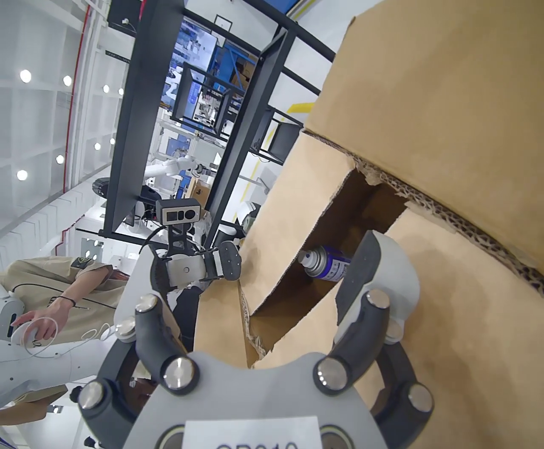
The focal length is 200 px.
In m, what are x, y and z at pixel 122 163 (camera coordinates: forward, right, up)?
(0.585, -0.420, 0.175)

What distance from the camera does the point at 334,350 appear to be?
0.220 ft

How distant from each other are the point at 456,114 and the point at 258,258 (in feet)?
0.83

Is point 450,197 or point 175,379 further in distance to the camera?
point 450,197

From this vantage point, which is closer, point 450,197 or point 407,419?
point 407,419

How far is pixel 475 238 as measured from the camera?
0.09 m

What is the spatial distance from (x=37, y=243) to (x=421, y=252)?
509.0cm

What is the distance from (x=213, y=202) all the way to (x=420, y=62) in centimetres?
76.0

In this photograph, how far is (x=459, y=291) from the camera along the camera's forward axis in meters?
0.09

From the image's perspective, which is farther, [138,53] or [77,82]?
[77,82]

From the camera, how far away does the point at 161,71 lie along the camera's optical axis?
66.1 centimetres

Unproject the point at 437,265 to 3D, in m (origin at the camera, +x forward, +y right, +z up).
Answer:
(0.100, 0.085, -0.020)

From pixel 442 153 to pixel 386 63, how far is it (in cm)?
10.1

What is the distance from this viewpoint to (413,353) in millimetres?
98

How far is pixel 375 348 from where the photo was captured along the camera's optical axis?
0.214 feet

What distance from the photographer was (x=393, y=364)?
0.245 feet

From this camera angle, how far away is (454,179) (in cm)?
9.8
